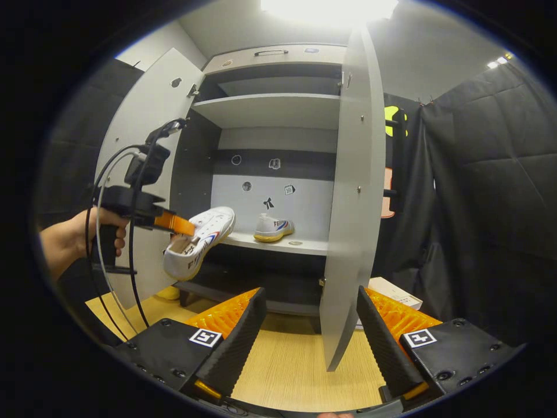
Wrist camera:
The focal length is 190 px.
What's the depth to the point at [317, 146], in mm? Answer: 663 mm from the camera.
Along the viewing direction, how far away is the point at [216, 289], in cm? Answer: Its depth is about 48.8 cm.
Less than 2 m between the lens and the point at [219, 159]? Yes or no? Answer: Yes.
